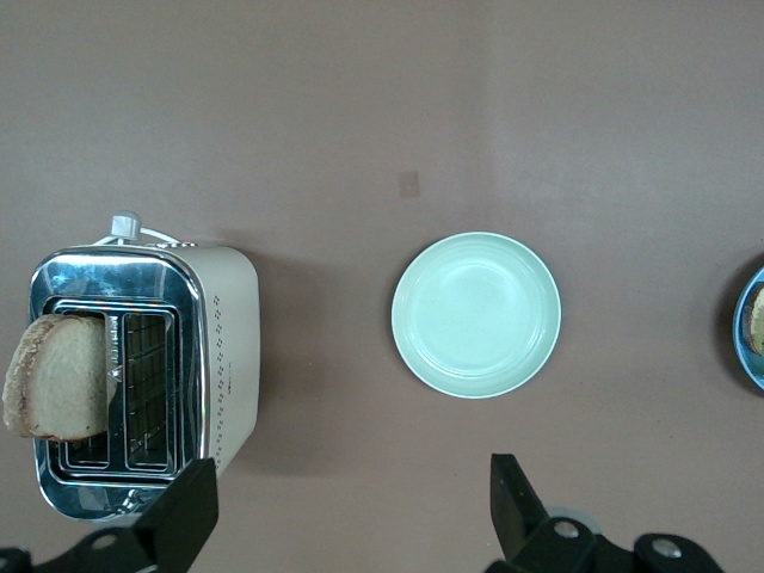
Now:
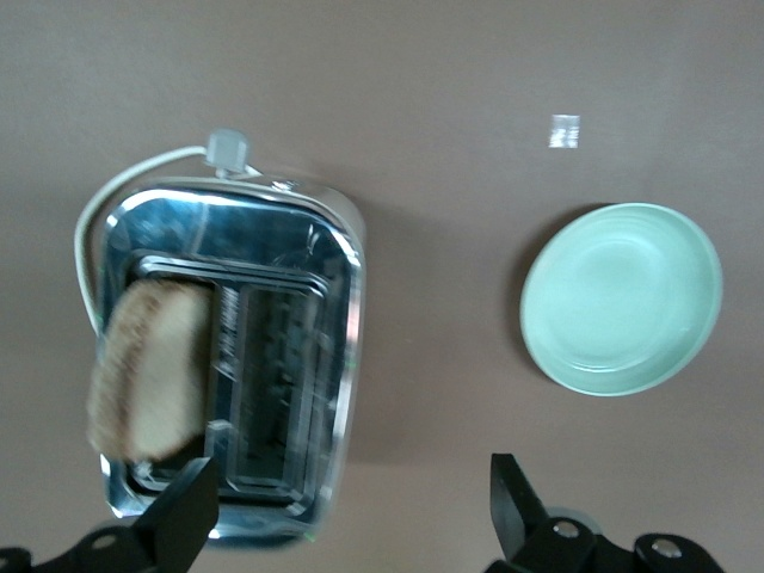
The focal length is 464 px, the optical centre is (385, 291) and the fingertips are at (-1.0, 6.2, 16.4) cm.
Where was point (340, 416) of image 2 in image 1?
[200, 407]
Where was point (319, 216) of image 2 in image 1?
[166, 261]
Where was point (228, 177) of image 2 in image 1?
[124, 243]
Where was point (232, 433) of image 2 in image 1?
[126, 426]
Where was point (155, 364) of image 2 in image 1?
[53, 368]
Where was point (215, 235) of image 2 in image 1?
[99, 280]
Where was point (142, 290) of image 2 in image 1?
[45, 319]
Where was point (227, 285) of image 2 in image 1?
[111, 314]
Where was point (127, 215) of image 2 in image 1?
[42, 272]
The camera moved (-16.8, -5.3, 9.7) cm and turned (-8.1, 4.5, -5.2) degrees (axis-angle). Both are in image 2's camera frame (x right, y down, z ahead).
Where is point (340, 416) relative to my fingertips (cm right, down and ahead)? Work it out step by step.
Match in image 1: (200, 407)
Lens distortion: small
With the camera's turn undone = (200, 407) rotated by (8.1, -4.5, 5.2) degrees = (154, 323)
Shift in x = 154 − 340 = -186 px
Pixels from centre = 154 − 385 = -231 px
Depth = (focal length × move right − pixels from centre × move ahead) ÷ shift = (464 × (-16.8) − (-231) × 9.7) ÷ (-186) = (-7795.2 − (-2240.7)) ÷ (-186) = -5554.5 ÷ (-186) = 29.9 cm
Right of the camera = (x − centre x) × depth ÷ focal length = (340 − 385) × 29.9 ÷ 464 = -2.9 cm
Down from the camera = (y − centre y) × depth ÷ focal length = (416 − 291) × 29.9 ÷ 464 = 8.1 cm
From the fingertips = (right, down, depth) − fingertips = (-2.9, 8.1, 29.9) − (-1.0, 6.2, 16.4) = (-1.9, 1.9, 13.5) cm
Between the fingers? no
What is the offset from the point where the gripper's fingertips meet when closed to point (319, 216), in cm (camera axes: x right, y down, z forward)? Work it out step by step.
Match in image 1: (166, 261)
Lens distortion: small
With the camera's turn undone = (166, 261) rotated by (8.1, -4.5, 5.2) degrees = (121, 168)
Shift in x = 121 − 319 = -198 px
Pixels from centre = 121 − 385 = -264 px
Depth = (focal length × move right − pixels from centre × move ahead) ÷ shift = (464 × (-16.8) − (-264) × 9.7) ÷ (-198) = (-7795.2 − (-2560.8)) ÷ (-198) = -5234.4 ÷ (-198) = 26.4 cm
Right of the camera = (x − centre x) × depth ÷ focal length = (319 − 385) × 26.4 ÷ 464 = -3.8 cm
Down from the camera = (y − centre y) × depth ÷ focal length = (216 − 291) × 26.4 ÷ 464 = -4.3 cm
From the fingertips = (right, down, depth) − fingertips = (-3.8, -4.3, 26.4) − (-1.0, 6.2, 16.4) = (-2.8, -10.5, 10.0) cm
Between the fingers? no
